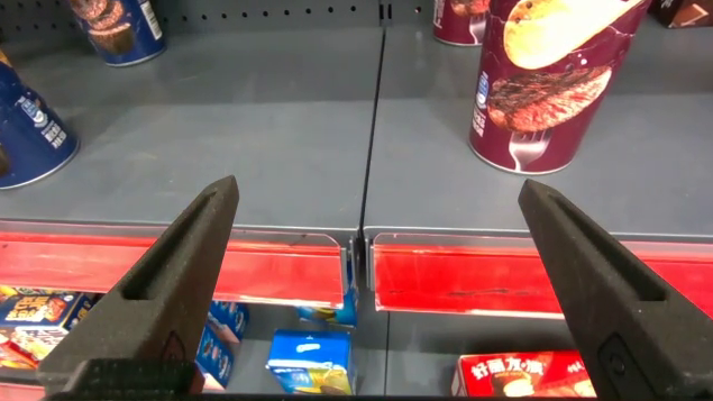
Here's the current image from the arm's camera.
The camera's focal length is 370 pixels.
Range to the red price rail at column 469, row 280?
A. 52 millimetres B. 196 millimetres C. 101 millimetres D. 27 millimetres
B

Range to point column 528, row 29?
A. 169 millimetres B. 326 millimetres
A

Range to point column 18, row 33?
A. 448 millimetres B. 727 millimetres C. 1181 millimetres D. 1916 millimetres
A

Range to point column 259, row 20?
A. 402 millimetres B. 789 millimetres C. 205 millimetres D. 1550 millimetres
A

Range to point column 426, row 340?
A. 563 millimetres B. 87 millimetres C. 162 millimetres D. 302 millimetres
A

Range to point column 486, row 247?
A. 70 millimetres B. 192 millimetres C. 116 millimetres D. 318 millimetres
B

